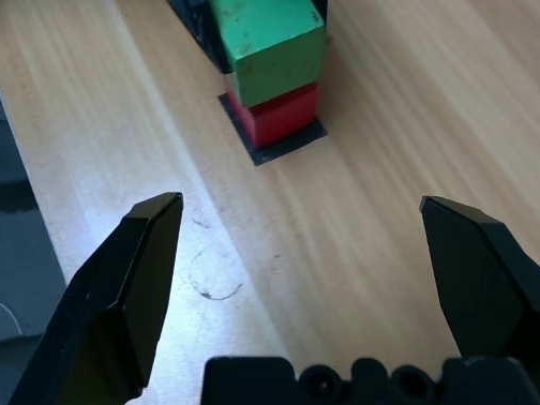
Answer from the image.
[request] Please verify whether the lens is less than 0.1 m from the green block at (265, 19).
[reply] Nope
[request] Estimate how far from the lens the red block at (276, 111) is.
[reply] Roughly 0.22 m
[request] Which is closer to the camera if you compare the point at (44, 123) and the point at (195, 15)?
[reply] The point at (195, 15)
